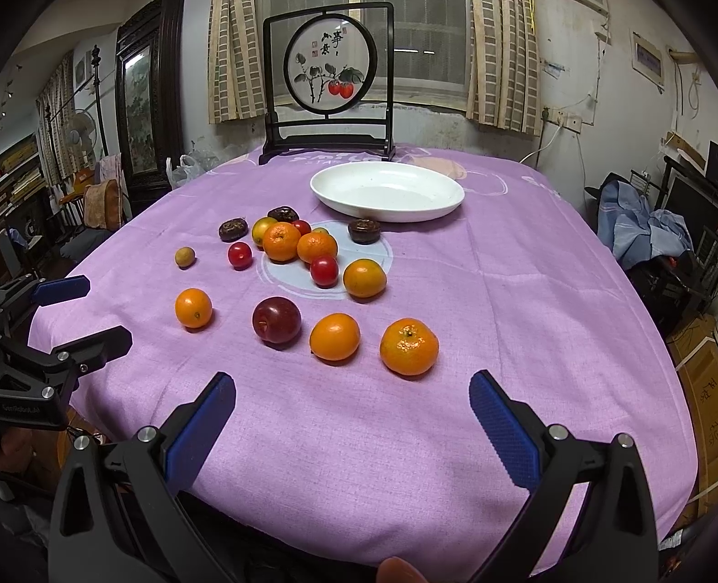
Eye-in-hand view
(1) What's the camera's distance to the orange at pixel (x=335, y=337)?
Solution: approx. 20.0 cm
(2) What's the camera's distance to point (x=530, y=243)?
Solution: approx. 34.9 cm
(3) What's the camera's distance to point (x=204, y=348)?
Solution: approx. 21.2 cm
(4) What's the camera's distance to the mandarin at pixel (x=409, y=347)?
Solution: approx. 19.0 cm
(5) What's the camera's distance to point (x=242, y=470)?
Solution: approx. 13.3 cm
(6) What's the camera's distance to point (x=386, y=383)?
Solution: approx. 19.5 cm
